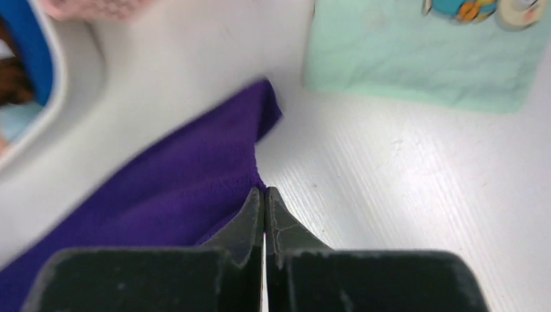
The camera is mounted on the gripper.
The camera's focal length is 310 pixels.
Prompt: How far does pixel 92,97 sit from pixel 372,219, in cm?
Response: About 33.9 cm apart.

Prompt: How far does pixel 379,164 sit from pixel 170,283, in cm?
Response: About 28.7 cm apart.

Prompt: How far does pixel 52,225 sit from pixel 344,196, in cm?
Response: About 41.2 cm apart.

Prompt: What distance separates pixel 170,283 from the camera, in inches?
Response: About 1.2 in.

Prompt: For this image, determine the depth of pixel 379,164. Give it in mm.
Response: Looks like 297 mm.

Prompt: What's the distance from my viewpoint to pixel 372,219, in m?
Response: Somewhere near 0.309 m.

